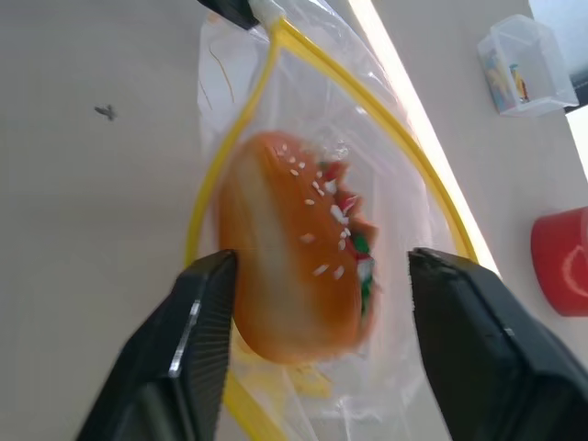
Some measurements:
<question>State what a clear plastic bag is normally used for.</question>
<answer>Holding or storing things</answer>
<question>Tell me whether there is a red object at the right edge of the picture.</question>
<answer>Yes, there is.</answer>
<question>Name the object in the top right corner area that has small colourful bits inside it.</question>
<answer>A clear plastic container</answer>
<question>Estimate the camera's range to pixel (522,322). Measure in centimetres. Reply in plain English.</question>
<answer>The camera sees pixel (522,322) at a depth of 6.2 cm.</answer>
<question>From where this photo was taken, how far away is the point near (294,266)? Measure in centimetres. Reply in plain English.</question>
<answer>The camera's distance to the point near (294,266) comes out to 9.9 cm.</answer>
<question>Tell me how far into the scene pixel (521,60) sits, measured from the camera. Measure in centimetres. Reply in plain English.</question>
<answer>In this image, the depth of pixel (521,60) is roughly 44.8 cm.</answer>
